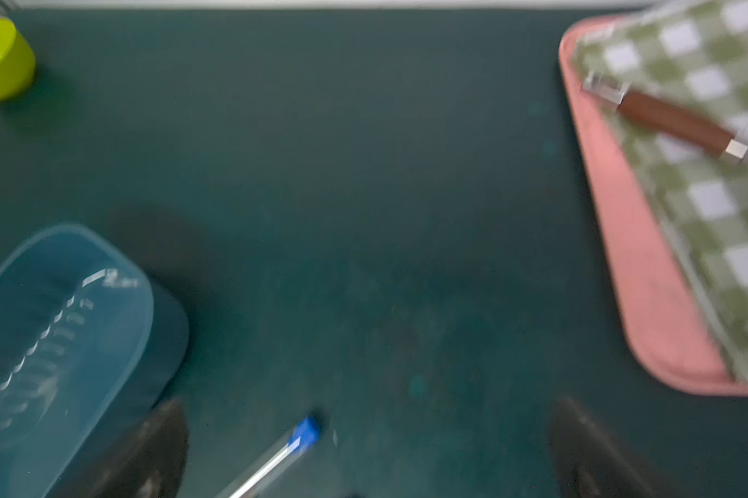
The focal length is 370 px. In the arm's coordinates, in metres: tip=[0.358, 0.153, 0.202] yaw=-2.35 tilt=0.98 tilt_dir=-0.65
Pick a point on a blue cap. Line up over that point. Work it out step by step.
Blue cap: pixel (308, 430)
Going straight down, the gripper lands at: (411, 427)
Offset right in the picture ≈ -0.074 m
Offset up in the picture ≈ -0.002 m
Picture right, in the arm's axes = (cos(yaw), sin(yaw)) = (cos(-2.35), sin(-2.35)) = (-0.703, -0.711)
Picture up, in the arm's axes = (-sin(yaw), cos(yaw)) = (0.711, -0.703)
Move = offset right × picture right + offset up × picture up = -0.074 × (-0.703, -0.711) + (-0.002) × (0.711, -0.703) = (0.051, 0.054) m
Target = tip + move = (0.358, 0.153) + (0.051, 0.054) = (0.409, 0.207) m
Distance to move = √(0.051² + 0.054²) = 0.074 m
Already lined up (within 0.02 m)? 0.074 ≥ 0.02, so no
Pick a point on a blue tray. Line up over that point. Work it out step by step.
Blue tray: pixel (51, 364)
Going straight down, the gripper lands at: (411, 427)
Offset right in the picture ≈ -0.316 m
Offset up in the picture ≈ 0.044 m
Picture right, in the arm's axes = (cos(yaw), sin(yaw)) = (cos(-2.35), sin(-2.35)) = (-0.703, -0.711)
Picture up, in the arm's axes = (-sin(yaw), cos(yaw)) = (0.711, -0.703)
Move = offset right × picture right + offset up × picture up = -0.316 × (-0.703, -0.711) + 0.044 × (0.711, -0.703) = (0.253, 0.194) m
Target = tip + move = (0.358, 0.153) + (0.253, 0.194) = (0.611, 0.347) m
Distance to move = √(0.253² + 0.194²) = 0.319 m
Already lined up (within 0.02 m)? 0.319 ≥ 0.02, so no
